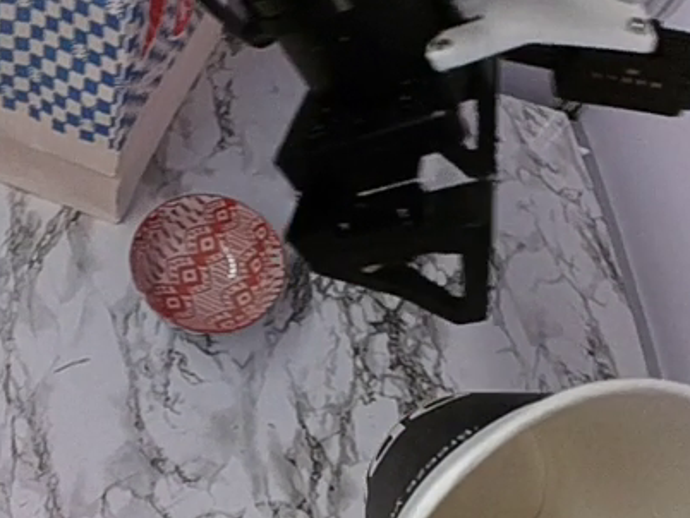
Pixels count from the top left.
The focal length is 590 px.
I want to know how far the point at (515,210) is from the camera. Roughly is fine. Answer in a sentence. The point at (515,210) appears at a camera distance of 65 cm.
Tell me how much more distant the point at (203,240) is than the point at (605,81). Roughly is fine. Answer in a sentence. Subtracting the depth of the point at (605,81) from that of the point at (203,240) gives 30 cm.
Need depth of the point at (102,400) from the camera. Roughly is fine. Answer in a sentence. Relative to the camera, the point at (102,400) sits at a depth of 40 cm.
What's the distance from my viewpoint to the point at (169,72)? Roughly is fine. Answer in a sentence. The camera sees the point at (169,72) at a depth of 44 cm.
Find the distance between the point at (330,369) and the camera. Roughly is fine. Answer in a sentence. The point at (330,369) has a depth from the camera of 48 cm.
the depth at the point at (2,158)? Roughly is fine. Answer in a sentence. The point at (2,158) has a depth from the camera of 43 cm.
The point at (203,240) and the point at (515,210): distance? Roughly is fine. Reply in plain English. Straight-line distance, the point at (203,240) to the point at (515,210): 36 cm.
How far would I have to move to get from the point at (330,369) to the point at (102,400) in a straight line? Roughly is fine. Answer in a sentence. Between the point at (330,369) and the point at (102,400), the distance is 18 cm.
